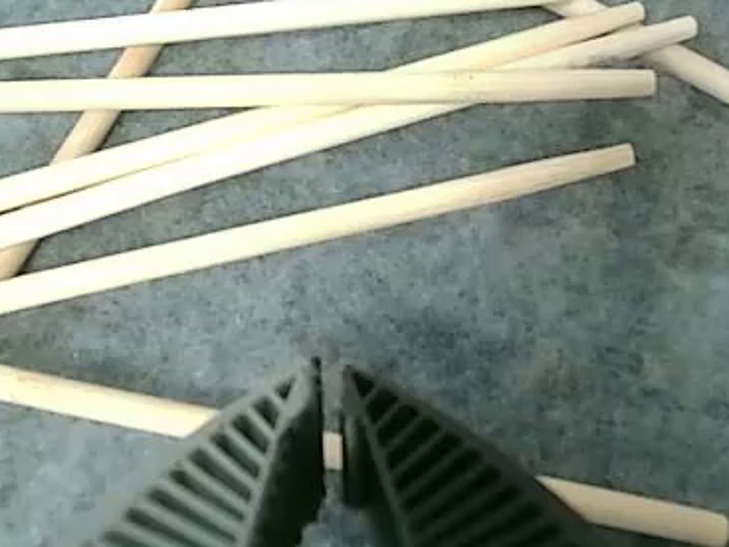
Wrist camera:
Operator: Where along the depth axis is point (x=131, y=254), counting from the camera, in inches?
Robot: 6.1
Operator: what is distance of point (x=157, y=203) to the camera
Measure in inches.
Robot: 6.4
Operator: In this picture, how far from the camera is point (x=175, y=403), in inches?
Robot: 6.0
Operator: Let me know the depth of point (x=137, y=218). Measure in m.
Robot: 0.163
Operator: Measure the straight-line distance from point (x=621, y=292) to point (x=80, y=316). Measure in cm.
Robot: 9.4
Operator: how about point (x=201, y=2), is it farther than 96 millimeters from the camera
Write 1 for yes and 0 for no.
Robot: 1
